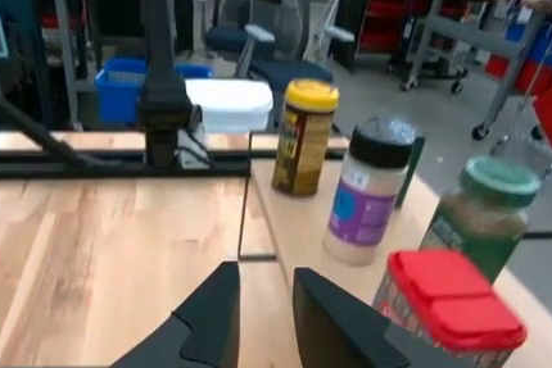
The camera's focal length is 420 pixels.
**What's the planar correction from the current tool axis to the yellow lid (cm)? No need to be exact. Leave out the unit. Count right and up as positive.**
+6, +2

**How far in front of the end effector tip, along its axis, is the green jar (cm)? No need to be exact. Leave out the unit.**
15

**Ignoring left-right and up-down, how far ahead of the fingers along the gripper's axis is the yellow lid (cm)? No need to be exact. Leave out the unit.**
29

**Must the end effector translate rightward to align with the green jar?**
yes

